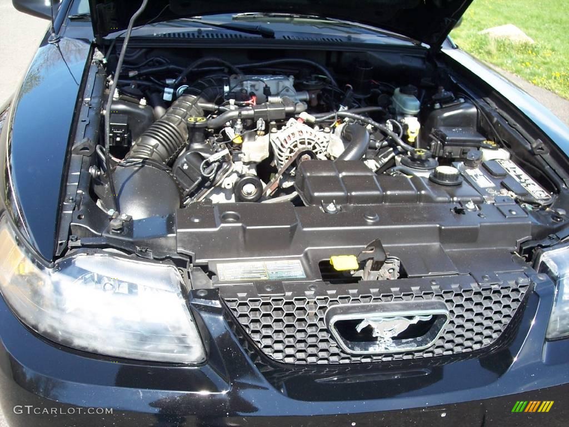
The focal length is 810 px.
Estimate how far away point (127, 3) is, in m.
2.546
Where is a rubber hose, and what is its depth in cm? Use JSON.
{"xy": [372, 123], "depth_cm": 255.8}
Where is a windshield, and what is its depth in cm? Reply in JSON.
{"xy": [271, 29], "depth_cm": 296.2}
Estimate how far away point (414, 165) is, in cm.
237.3
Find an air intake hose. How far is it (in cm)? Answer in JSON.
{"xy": [167, 133], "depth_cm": 245.9}
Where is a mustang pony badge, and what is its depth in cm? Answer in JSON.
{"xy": [389, 328], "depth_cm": 191.4}
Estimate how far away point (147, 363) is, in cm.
182.3
